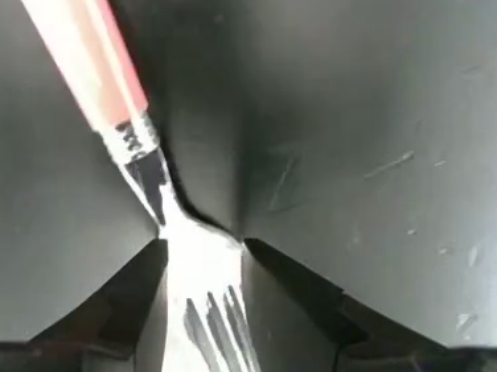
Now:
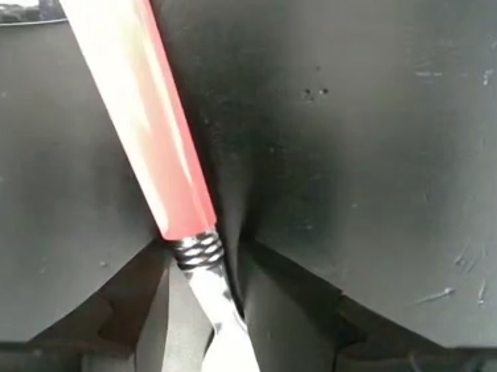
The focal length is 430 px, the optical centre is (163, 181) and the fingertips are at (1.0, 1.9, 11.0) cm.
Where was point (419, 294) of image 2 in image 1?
[379, 164]
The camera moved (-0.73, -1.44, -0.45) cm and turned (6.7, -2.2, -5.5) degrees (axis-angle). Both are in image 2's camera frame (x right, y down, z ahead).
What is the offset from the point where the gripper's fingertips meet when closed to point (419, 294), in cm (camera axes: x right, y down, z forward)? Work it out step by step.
Match in image 1: (379, 164)
Lens distortion: small
Without the rotation = (379, 164) rotated by (-6.7, 2.2, 5.5) degrees = (399, 237)
Disparity in y = 237 − 294 = -57 px
Pixels from centre = 237 − 181 = 56 px
Depth = (focal length × move down − pixels from centre × move ahead) / disparity = (430 × (-1.44) − 56 × (-0.45)) / (-57) = (-619.2 − (-25.2)) / (-57) = -594 / (-57) = 10.4 cm
Right of the camera = (x − centre x) × depth / focal length = (419 − 163) × 10.4 / 430 = 6.2 cm
Down from the camera = (y − centre y) × depth / focal length = (294 − 181) × 10.4 / 430 = 2.7 cm
Offset = (right, down, depth) − fingertips = (6.2, 2.7, 10.4) − (1.0, 1.9, 11.0) = (5.2, 0.8, -0.6) cm
Between the fingers? no
